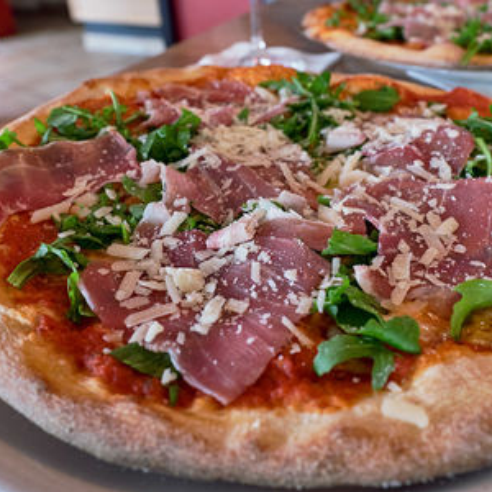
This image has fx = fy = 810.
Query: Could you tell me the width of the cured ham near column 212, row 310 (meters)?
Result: roughly 0.090 m
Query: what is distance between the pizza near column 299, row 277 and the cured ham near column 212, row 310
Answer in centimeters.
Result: roughly 4.2 cm
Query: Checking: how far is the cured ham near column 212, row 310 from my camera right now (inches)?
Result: roughly 12.8 in
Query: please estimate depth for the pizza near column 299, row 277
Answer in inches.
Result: roughly 13.5 in
